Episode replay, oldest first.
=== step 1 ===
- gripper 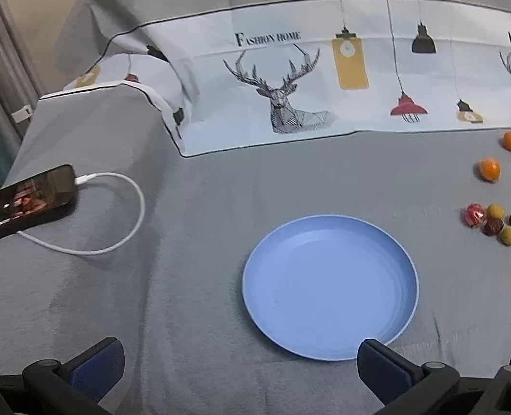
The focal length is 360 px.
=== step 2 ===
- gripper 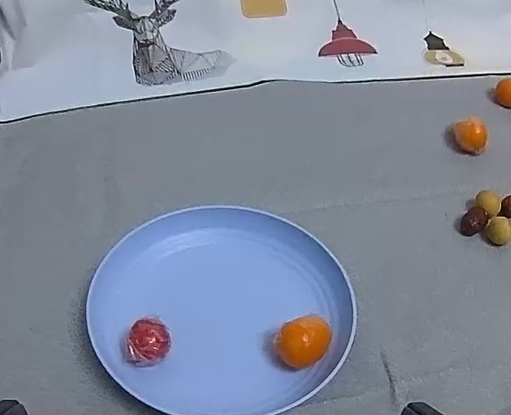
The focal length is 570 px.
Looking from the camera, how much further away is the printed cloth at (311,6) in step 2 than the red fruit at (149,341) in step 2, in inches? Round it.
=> 14 in
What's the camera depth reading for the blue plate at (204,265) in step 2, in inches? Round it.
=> 18 in
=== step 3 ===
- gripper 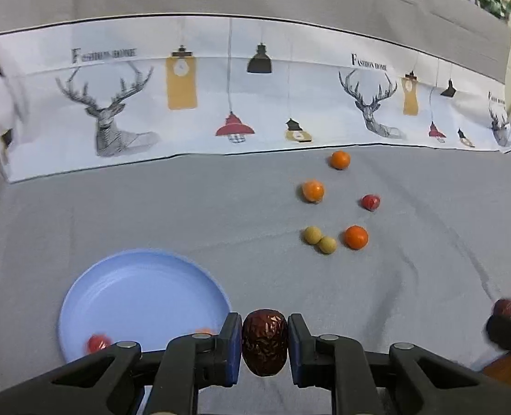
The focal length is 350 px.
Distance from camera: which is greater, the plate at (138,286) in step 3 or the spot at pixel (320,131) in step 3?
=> the spot at pixel (320,131) in step 3
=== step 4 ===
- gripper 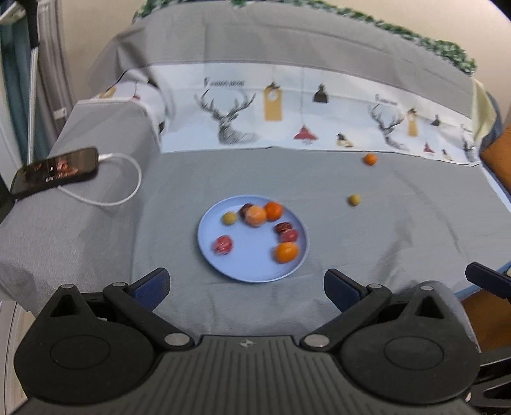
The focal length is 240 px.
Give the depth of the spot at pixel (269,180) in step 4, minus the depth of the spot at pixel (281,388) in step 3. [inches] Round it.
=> 9 in
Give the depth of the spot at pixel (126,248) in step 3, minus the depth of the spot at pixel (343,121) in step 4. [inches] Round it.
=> -12 in
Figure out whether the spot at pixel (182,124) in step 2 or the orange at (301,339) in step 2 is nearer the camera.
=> the orange at (301,339) in step 2
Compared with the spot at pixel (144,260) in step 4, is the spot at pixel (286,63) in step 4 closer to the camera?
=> nope
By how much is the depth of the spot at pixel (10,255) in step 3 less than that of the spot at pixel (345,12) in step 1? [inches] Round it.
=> 10 in
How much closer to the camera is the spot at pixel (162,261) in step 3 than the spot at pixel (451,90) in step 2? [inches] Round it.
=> 10 in
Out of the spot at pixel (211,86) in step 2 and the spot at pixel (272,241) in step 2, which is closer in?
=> the spot at pixel (272,241) in step 2
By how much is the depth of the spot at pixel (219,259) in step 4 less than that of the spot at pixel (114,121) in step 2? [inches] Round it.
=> 8 in
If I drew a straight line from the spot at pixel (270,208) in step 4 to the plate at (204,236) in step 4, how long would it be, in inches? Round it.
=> 6 in
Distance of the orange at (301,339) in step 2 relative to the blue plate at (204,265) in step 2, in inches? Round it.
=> 4 in
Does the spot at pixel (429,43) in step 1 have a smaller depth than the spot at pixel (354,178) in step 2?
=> nope
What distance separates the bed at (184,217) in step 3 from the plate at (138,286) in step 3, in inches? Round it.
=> 6 in
